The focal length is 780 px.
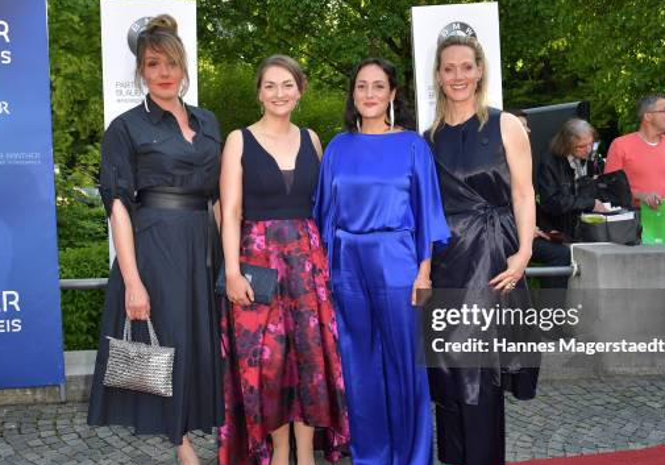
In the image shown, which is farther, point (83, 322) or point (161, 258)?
point (83, 322)

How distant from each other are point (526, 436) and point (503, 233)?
5.11 feet

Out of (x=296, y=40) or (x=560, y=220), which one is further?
(x=296, y=40)

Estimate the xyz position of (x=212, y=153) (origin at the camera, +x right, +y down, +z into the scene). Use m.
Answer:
(-0.55, -0.36, 3.60)

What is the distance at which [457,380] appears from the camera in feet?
11.4

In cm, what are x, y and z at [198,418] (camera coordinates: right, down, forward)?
(-63, 86, 364)

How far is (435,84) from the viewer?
11.9 feet

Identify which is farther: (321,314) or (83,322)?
(83,322)

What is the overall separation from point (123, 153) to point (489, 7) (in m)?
4.41

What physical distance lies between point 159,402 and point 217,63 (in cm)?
1626

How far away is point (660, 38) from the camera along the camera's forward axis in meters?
8.81

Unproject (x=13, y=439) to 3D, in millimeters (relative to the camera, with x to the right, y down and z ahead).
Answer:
(-1847, 1199, 4544)

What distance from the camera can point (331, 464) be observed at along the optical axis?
4126 millimetres

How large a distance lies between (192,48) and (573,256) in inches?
127

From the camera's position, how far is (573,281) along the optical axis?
569 centimetres

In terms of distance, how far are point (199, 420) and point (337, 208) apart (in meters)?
1.18

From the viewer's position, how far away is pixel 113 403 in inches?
141

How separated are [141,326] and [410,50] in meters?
15.0

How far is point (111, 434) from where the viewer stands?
180 inches

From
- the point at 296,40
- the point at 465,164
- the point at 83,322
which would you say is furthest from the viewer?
the point at 296,40

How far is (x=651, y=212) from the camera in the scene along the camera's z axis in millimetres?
5919

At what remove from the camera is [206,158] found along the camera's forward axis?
11.7 ft

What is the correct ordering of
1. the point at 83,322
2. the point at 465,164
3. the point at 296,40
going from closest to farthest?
the point at 465,164 → the point at 83,322 → the point at 296,40
